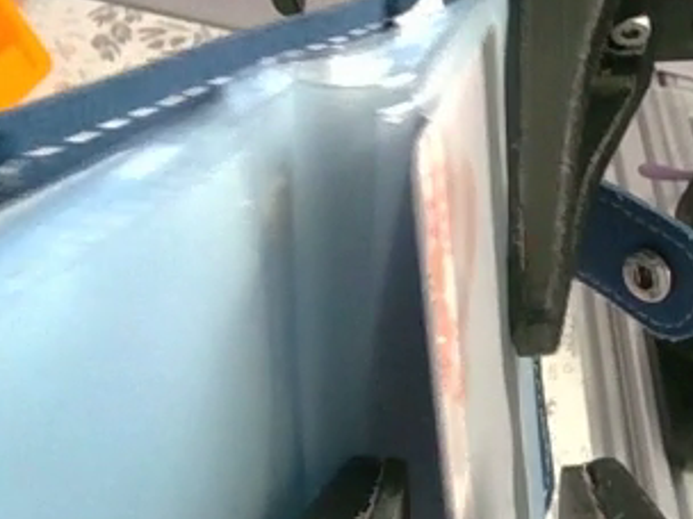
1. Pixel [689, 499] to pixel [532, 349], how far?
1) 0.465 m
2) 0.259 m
1)
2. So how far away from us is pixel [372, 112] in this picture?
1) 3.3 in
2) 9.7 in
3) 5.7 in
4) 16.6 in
1)
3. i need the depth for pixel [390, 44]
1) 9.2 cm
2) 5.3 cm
1)
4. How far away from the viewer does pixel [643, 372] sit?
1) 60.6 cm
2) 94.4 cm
1)
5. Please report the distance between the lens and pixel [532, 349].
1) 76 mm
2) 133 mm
2)
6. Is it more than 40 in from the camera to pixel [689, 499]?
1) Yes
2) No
2)
